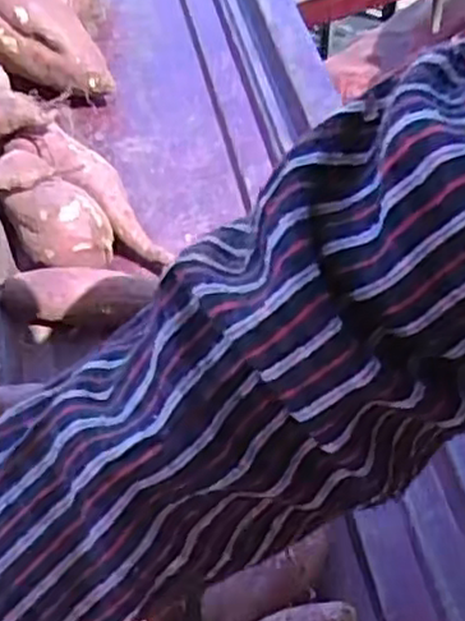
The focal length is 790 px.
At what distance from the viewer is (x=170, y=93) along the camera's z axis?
2.407ft

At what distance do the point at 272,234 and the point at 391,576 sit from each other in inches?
10.23

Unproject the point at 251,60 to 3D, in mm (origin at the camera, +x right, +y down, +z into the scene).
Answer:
(14, -215, 717)

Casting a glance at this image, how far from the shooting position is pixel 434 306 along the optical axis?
0.240 meters

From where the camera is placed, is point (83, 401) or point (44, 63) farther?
point (44, 63)

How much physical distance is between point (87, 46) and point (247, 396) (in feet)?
1.785

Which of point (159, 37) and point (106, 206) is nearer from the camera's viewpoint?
point (106, 206)

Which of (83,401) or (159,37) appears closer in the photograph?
(83,401)

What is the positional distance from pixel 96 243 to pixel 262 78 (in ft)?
0.767

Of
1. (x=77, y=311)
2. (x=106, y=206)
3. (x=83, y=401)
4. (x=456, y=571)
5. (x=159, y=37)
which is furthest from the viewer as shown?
(x=159, y=37)

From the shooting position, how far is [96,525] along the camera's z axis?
26.9 centimetres

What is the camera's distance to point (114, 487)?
0.263 meters

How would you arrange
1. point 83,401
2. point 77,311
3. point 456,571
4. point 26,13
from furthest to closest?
point 26,13 > point 77,311 > point 456,571 > point 83,401

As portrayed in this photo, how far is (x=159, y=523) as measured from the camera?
273 mm

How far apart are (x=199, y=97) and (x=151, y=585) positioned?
1.725ft

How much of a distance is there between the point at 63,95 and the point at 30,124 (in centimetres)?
12.5

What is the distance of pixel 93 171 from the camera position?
2.018 feet

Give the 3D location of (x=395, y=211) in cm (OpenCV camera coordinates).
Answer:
(4.6, -2.8, 23.6)

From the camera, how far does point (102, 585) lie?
11.11 inches

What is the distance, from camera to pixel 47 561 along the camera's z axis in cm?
27.9

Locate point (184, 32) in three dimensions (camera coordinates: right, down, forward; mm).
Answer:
(-47, -257, 767)

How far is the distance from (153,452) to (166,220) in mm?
406

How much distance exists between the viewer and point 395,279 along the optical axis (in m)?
0.238
